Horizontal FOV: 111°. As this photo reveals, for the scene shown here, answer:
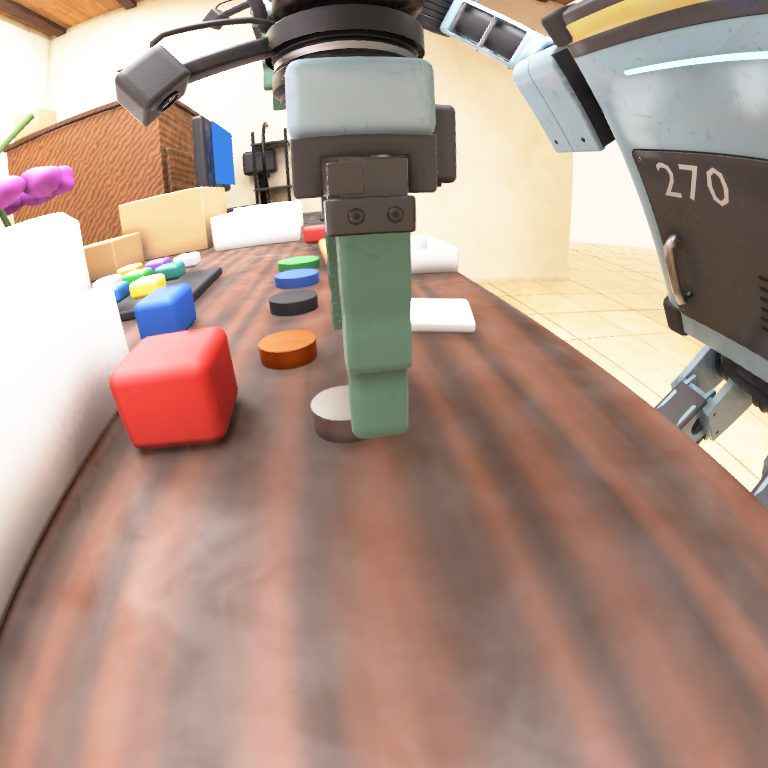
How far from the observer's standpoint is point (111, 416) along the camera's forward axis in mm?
217

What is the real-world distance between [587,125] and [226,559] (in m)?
0.537

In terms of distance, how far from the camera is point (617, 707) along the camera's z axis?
7.3 centimetres

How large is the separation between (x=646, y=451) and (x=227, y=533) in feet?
0.678

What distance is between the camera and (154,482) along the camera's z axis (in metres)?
0.170

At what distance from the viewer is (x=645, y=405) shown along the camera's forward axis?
0.216 metres

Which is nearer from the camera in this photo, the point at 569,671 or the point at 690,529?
the point at 569,671

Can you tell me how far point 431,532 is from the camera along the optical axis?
145 mm

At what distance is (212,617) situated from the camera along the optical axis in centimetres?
11.0

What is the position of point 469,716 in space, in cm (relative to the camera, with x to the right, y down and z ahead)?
(2.4, 9.2, 8.1)

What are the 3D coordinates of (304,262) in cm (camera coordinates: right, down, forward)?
(-12.1, -18.5, 57.8)

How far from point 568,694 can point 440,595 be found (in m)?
0.055

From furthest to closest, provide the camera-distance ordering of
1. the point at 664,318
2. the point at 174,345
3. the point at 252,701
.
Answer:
1. the point at 664,318
2. the point at 174,345
3. the point at 252,701

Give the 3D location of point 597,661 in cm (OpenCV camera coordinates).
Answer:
(6.6, 8.6, 8.9)

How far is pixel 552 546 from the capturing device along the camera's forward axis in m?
0.133

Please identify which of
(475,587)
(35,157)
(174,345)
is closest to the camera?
(475,587)

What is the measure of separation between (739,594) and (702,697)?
0.049 m

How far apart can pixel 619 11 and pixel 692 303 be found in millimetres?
355

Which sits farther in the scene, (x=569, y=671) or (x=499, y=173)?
(x=499, y=173)

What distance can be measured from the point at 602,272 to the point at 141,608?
5140 millimetres

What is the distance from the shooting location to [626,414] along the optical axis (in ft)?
0.684

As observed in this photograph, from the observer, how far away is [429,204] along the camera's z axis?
314.2 centimetres

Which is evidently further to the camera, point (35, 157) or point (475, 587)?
point (35, 157)
